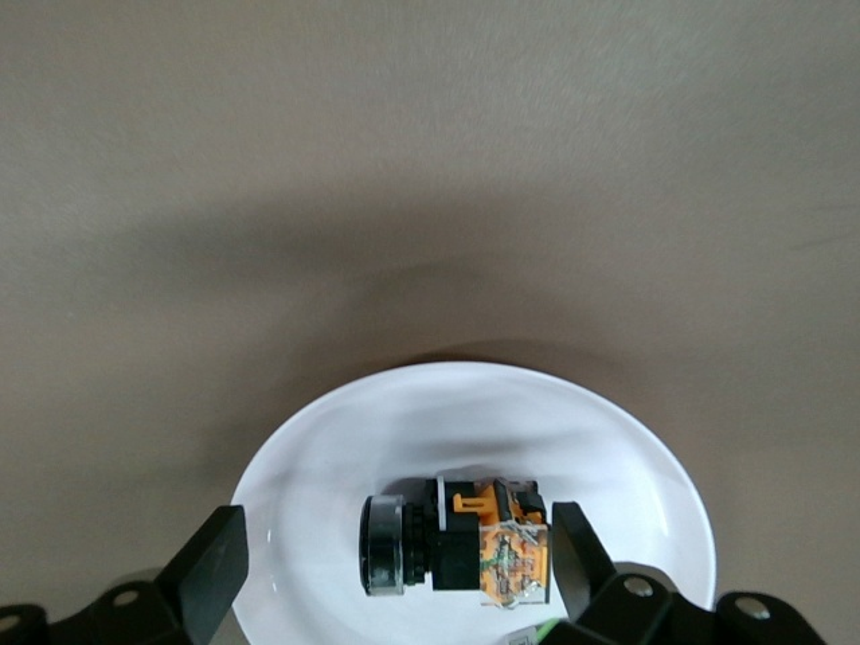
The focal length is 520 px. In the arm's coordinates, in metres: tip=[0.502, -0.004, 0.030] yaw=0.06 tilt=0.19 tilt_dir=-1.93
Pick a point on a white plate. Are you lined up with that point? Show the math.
White plate: at (401, 426)
Where the gripper would land: (410, 456)
Offset right in the image ~ -0.003 m
Offset up in the image ~ 0.013 m
Image right, in the arm's axes = (cos(yaw), sin(yaw)) = (cos(0.06), sin(0.06)) = (0.998, 0.060)
Image up, in the arm's axes = (-sin(yaw), cos(yaw)) = (-0.060, 0.998)
Move = offset right * image right + offset up * image up = -0.003 * (0.998, 0.060) + 0.013 * (-0.060, 0.998) = (-0.004, 0.013) m
New position = tip + move = (0.502, -0.004) + (-0.004, 0.013) = (0.498, 0.009) m
Length of the move = sqrt((-0.004)**2 + 0.013**2) = 0.014 m
Lined up (within 0.02 m)? 0.014 < 0.02, so yes
